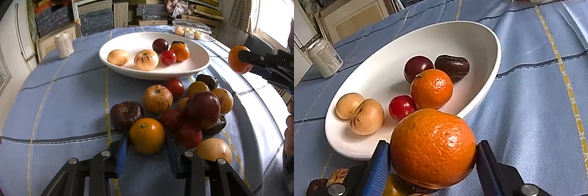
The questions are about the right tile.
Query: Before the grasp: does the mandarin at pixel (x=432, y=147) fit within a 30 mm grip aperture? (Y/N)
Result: N
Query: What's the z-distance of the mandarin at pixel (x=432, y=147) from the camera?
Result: 10.5 cm from the camera.
